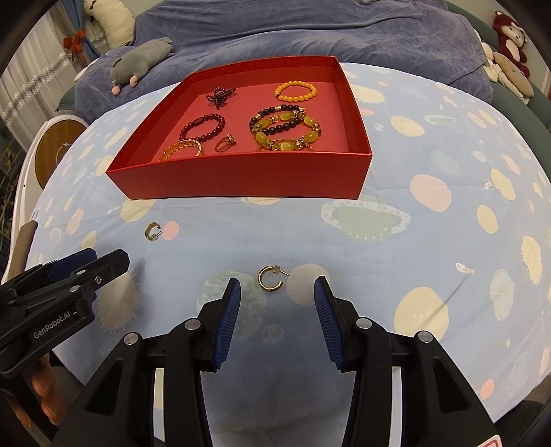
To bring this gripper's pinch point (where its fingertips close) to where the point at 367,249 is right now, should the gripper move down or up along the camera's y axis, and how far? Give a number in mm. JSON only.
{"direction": "up", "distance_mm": 23}

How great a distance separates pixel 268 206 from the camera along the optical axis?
173 millimetres

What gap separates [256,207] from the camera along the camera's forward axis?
17.4 cm

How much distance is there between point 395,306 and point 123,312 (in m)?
0.220

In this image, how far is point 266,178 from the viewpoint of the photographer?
157 mm

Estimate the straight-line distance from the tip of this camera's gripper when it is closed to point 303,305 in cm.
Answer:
2.1

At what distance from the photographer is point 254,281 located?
14.6 cm

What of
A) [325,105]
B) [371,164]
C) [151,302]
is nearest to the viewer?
[151,302]

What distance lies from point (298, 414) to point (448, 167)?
0.877 feet

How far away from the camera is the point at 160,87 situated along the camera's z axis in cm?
70.1

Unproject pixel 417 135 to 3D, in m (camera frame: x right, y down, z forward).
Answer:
(0.171, -0.116, 0.199)

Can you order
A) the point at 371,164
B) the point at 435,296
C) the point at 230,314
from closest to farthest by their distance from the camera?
the point at 230,314, the point at 435,296, the point at 371,164

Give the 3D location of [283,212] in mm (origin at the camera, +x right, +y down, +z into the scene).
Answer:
(5, -15, 169)

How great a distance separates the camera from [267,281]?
14.5 centimetres

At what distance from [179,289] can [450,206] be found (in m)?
0.249

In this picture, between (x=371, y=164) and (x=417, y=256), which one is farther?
(x=371, y=164)

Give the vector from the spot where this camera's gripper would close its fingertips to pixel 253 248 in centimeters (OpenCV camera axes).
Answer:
(-1.8, -2.4, 2.9)

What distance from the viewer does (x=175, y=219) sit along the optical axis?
18.1cm

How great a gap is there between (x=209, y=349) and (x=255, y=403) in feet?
0.253

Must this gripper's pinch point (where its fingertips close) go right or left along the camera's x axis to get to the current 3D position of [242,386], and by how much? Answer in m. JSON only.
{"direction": "left", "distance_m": 0.024}

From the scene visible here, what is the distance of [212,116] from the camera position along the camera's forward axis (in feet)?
0.826

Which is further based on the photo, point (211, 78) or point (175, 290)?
point (211, 78)

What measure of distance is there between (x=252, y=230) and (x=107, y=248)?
16.7 centimetres

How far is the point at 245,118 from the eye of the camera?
0.243m

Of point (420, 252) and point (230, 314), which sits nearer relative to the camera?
point (230, 314)

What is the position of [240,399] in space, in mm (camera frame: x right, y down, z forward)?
(-24, 111, 107)

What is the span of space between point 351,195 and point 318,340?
111 millimetres
